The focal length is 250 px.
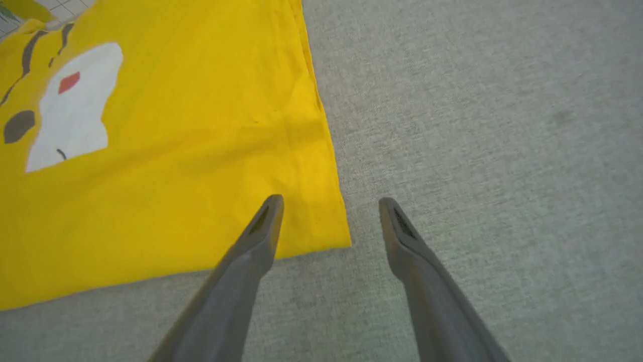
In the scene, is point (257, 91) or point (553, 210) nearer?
point (553, 210)

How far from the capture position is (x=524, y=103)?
126 millimetres

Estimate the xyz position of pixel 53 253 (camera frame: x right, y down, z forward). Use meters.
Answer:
(-0.155, 0.042, 0.135)

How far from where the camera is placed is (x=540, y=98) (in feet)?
0.414

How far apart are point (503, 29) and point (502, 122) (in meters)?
0.062

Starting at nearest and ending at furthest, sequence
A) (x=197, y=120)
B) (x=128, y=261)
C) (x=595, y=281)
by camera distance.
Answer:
(x=595, y=281)
(x=128, y=261)
(x=197, y=120)

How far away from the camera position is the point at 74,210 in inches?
5.53

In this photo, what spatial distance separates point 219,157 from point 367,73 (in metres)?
0.096

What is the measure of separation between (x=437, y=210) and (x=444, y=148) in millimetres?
32

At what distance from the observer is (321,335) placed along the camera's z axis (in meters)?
0.109

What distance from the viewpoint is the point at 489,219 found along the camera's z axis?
0.373 ft

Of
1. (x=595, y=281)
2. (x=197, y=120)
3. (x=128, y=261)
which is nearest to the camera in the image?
(x=595, y=281)

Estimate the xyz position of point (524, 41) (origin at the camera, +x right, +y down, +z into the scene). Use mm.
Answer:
(116, -79, 137)

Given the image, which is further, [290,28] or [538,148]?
[290,28]

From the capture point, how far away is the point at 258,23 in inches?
6.50

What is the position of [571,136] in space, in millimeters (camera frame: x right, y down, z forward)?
(124, -22, 119)

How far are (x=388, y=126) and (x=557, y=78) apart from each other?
0.095 metres

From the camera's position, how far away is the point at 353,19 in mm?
156

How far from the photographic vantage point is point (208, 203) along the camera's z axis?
0.130 metres

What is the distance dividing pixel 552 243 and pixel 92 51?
333 millimetres

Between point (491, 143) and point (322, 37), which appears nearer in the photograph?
point (491, 143)

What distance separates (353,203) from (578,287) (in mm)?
103

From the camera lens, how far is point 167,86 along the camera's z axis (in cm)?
16.2
